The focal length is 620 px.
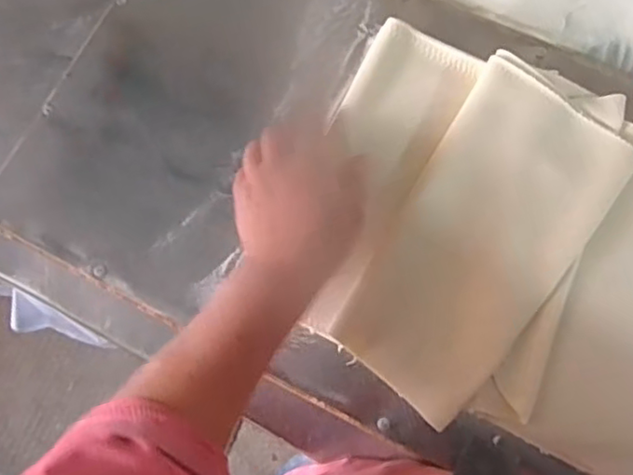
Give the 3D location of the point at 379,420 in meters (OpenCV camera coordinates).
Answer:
(0.046, 0.133, 0.485)

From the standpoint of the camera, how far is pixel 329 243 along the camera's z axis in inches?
15.96

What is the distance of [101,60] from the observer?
533 millimetres

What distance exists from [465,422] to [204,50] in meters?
0.37

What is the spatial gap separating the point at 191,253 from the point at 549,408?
290mm

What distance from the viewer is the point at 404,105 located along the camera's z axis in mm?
483

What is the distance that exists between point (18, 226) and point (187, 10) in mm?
236

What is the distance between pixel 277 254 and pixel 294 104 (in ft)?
0.58

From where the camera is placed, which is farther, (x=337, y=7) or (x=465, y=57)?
(x=337, y=7)

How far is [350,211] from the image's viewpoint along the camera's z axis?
42.1 centimetres

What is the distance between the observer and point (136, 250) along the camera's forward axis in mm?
509

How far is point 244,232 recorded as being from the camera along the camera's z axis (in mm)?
432

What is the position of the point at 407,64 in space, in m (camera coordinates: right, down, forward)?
(0.073, -0.141, 0.487)

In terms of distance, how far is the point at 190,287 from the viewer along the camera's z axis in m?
0.50

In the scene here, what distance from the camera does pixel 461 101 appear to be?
0.48 metres

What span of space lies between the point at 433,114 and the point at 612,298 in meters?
0.19

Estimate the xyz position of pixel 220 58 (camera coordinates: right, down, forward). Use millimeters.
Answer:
(-85, -160, 532)

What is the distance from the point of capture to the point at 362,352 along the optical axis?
1.510 ft

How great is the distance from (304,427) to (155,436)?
0.658 ft
